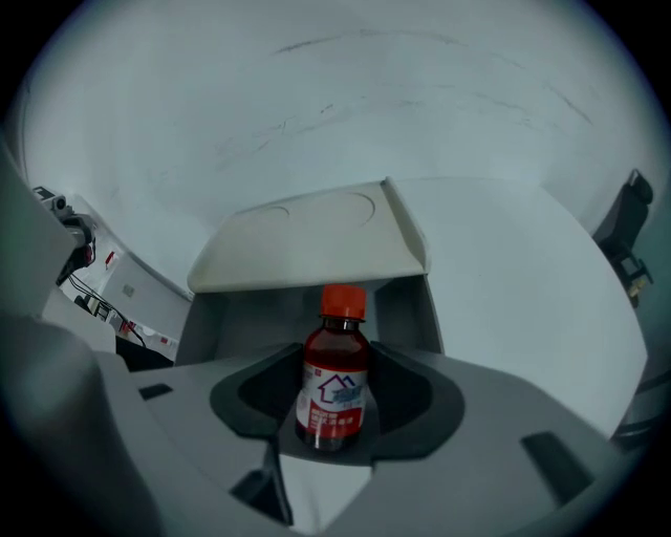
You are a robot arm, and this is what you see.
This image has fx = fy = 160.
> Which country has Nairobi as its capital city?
Kenya
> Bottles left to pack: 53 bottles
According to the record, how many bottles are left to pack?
There are 53 bottles left to pack.
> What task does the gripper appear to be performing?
The gripper appears to be holding a small bottle in front of an open container, either placing it inside or taking it out.
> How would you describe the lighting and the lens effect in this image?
The image is rather dim with a cool tint, and it shows wide-angle distortion with dark corners.
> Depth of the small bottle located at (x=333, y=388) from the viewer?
8.0 centimetres
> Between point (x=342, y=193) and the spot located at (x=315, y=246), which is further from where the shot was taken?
Point (x=342, y=193)
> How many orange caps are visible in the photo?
There is one orange cap visible.
